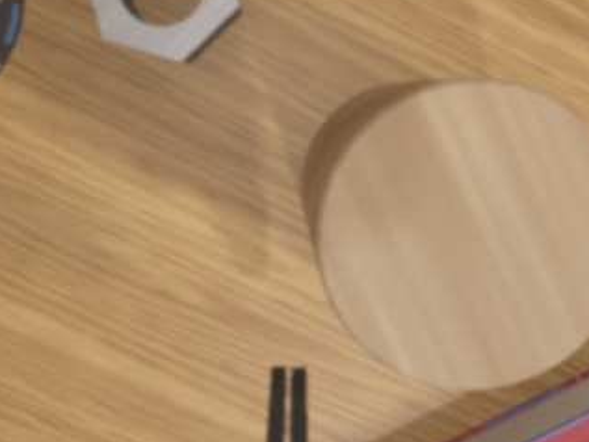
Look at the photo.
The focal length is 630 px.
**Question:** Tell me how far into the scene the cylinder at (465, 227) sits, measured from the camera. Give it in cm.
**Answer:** 10.9

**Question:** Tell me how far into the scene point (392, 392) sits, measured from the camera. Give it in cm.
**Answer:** 17.7

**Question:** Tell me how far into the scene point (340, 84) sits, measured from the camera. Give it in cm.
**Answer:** 15.9

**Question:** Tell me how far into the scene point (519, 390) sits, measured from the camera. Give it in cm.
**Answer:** 17.8

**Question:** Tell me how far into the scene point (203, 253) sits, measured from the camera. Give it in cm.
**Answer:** 16.7

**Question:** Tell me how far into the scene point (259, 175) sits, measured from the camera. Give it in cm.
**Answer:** 16.3

